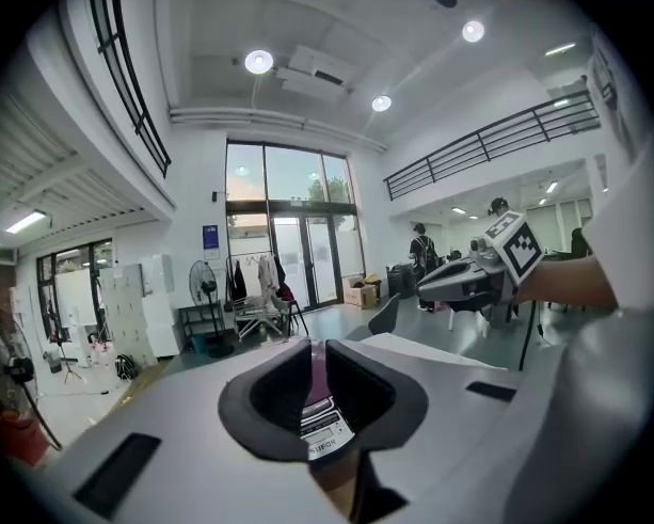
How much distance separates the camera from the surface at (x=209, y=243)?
262.9 centimeters.
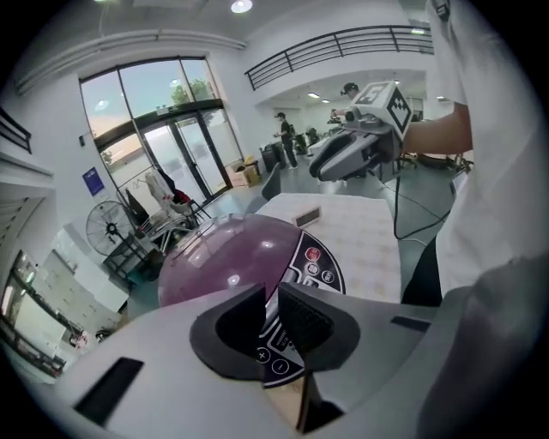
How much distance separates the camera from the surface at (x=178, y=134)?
246.0 centimeters.
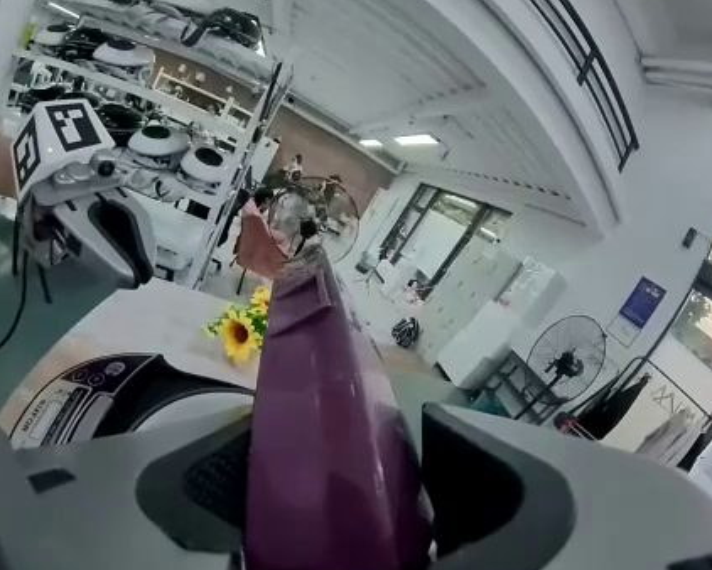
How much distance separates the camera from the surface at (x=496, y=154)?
302.5 centimeters.
